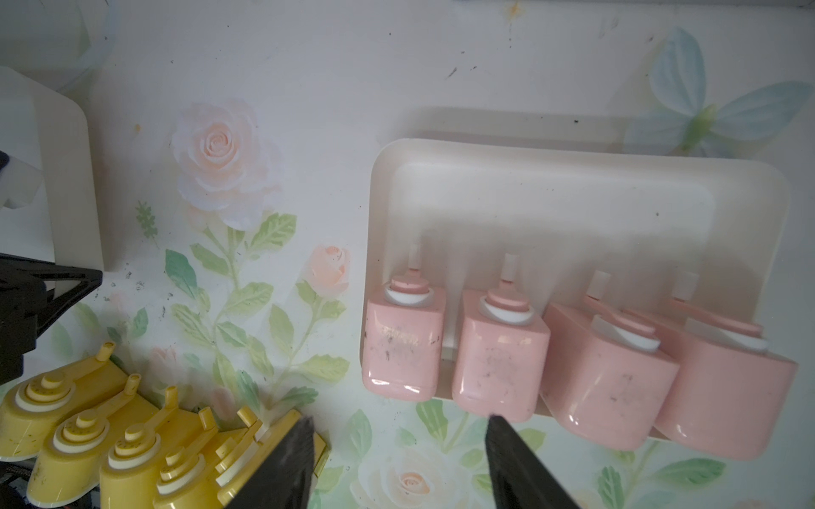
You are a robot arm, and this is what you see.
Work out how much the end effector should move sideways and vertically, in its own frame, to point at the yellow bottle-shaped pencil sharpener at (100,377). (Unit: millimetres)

left 327, then down 151

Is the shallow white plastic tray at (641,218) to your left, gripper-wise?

No

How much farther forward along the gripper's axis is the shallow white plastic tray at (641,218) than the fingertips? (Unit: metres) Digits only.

0.159

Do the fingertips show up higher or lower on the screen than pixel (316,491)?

Higher

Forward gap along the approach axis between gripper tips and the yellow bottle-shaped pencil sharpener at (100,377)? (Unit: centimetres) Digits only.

16.1

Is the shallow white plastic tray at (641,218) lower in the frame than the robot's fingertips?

No

